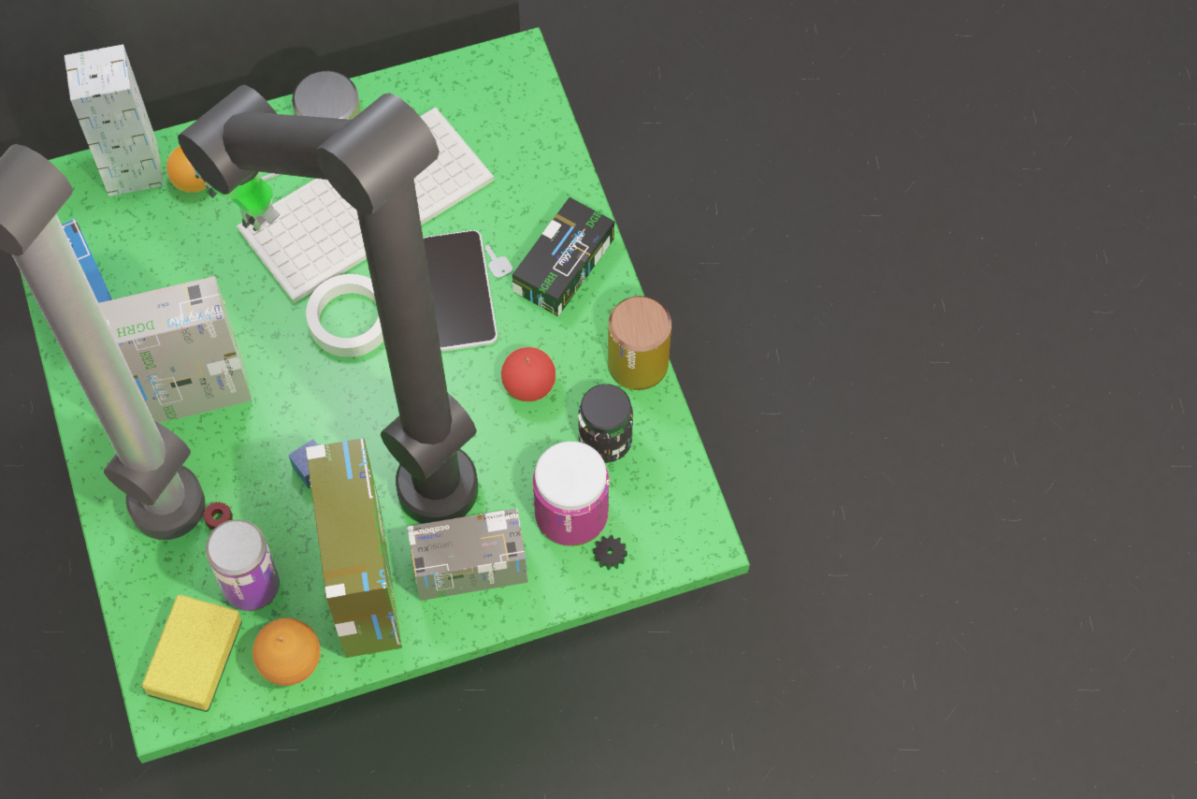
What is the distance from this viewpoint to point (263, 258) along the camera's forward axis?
2549 millimetres

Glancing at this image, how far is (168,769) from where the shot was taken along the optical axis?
2968 mm

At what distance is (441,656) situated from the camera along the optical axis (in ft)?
7.667

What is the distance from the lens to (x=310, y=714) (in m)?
3.005

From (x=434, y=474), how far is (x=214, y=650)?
31.4cm

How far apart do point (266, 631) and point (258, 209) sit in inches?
19.12

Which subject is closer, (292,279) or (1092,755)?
(292,279)

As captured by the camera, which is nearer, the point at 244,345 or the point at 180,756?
the point at 244,345

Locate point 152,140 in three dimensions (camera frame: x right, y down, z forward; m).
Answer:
(-0.559, -0.324, 2.580)

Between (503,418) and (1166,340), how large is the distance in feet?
4.295

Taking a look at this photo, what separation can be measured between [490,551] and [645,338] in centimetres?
31.0

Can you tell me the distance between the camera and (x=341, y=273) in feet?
8.375

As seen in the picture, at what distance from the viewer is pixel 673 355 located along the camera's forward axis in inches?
128.57

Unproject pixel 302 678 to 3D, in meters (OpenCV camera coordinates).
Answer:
(-0.329, 0.310, 2.289)

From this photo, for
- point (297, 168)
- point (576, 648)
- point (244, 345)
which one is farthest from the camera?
point (576, 648)

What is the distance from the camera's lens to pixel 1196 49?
352.9cm

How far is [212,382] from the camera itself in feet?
7.907
